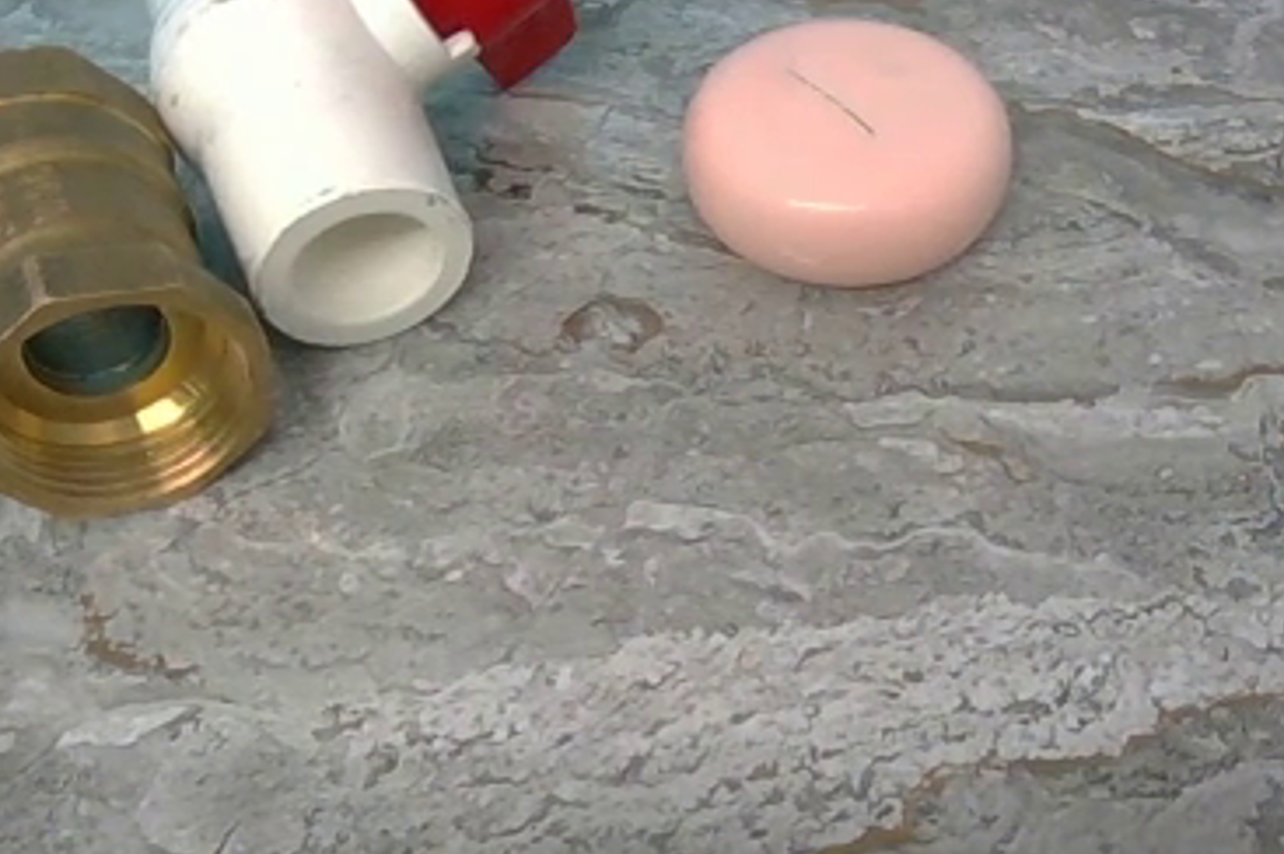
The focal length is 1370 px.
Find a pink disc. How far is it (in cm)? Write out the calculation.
Pixel: (848, 148)
Endpoints: (683, 154), (1012, 154)
Apparent size = 1012 - 683 = 329 px
Actual size ~ 4.8 cm
Depth = focal length * actual size / apparent size = 1370 * 4.8 / 329 = 20.0 cm
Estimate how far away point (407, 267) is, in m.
0.192
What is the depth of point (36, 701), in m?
0.166
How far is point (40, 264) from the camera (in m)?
0.162
